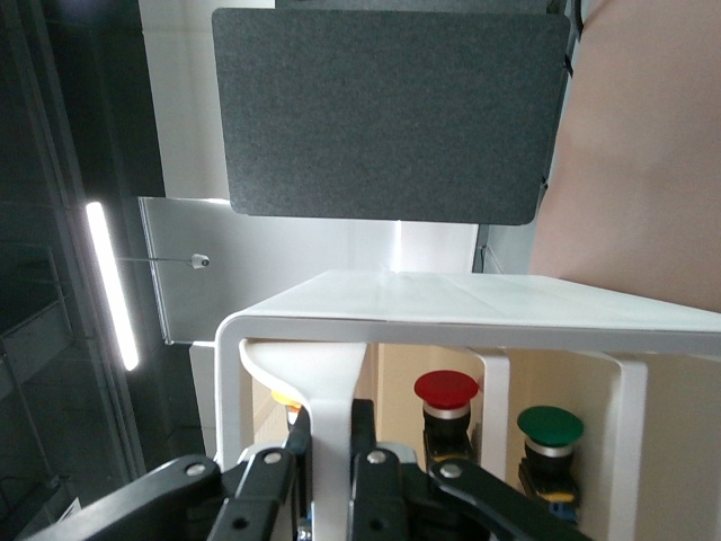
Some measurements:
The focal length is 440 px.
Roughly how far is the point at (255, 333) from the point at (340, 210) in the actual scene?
Around 101.6 inches.
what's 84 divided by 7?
84 divided by 7 is 12.
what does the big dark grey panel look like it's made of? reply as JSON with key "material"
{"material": "felt or fabric"}
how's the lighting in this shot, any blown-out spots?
The ceiling light is blown out to white, while the ceiling around it is very dark.
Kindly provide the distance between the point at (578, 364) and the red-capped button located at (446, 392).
Around 3.2 inches.
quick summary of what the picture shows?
A black gripper is at a white compartmented holder with push buttons inside, in a room with a dark ceiling and a grey panel, and the view is turned sideways.
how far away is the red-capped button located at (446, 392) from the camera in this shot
Around 10.3 inches.
